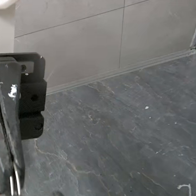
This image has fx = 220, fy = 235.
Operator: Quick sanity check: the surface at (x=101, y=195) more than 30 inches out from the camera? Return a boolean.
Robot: False
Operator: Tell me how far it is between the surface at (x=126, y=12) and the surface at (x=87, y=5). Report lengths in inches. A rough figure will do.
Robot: 5 inches.
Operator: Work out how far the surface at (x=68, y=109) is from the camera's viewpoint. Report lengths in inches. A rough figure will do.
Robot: 27 inches.
